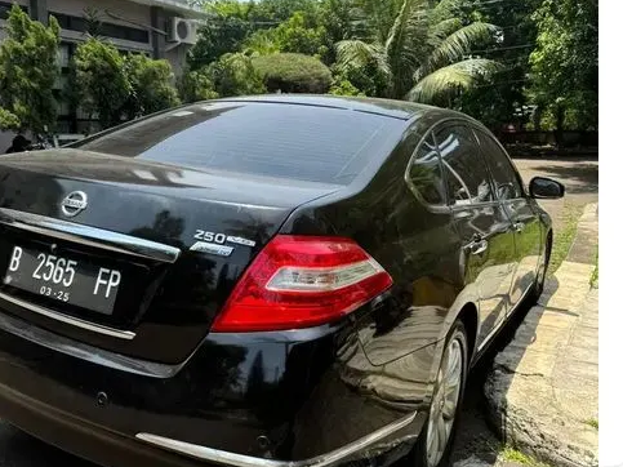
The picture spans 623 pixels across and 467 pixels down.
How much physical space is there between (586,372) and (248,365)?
2485mm

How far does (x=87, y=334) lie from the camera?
2.11 m

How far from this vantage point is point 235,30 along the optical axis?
35322 millimetres

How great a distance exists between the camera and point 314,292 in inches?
77.2

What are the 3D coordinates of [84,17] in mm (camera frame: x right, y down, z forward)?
(-4702, -4474, 13917)

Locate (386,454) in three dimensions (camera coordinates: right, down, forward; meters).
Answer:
(0.25, 0.73, 2.31)

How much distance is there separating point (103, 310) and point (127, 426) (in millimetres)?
347

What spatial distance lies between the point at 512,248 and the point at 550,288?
2.07 metres

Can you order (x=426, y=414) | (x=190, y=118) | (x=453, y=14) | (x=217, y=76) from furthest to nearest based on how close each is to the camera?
1. (x=453, y=14)
2. (x=217, y=76)
3. (x=190, y=118)
4. (x=426, y=414)

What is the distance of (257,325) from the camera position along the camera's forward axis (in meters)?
1.92

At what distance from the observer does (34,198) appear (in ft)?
7.44

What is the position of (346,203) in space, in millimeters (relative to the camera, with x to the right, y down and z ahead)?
(109, -96, 2160)

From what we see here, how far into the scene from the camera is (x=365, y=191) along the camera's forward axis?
7.54 ft

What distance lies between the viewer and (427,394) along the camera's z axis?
251 cm

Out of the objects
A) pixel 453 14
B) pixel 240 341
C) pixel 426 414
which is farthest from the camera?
pixel 453 14

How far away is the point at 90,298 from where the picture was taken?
6.89 feet

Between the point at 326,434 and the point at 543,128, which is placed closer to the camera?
the point at 326,434

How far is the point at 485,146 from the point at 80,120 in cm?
943

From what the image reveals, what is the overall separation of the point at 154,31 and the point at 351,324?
15154mm

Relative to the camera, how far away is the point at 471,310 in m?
3.00

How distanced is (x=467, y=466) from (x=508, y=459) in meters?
0.21

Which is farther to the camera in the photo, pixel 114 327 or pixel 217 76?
pixel 217 76

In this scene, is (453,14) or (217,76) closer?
(217,76)
